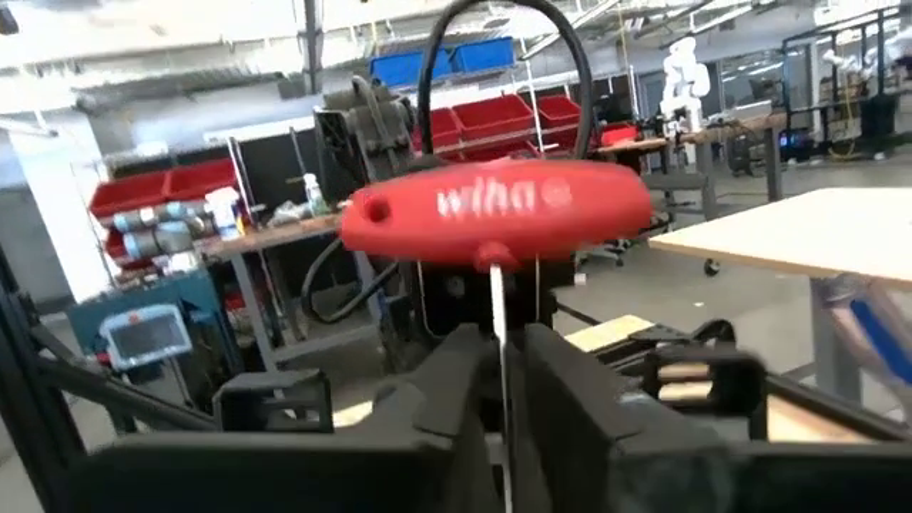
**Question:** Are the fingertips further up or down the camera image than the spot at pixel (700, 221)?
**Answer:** down

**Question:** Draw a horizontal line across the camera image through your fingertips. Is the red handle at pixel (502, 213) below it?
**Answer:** no

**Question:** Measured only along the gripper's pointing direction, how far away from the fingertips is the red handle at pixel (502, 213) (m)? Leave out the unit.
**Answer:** 0.013

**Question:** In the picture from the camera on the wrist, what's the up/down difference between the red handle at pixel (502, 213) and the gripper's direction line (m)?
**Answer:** up by 0.027

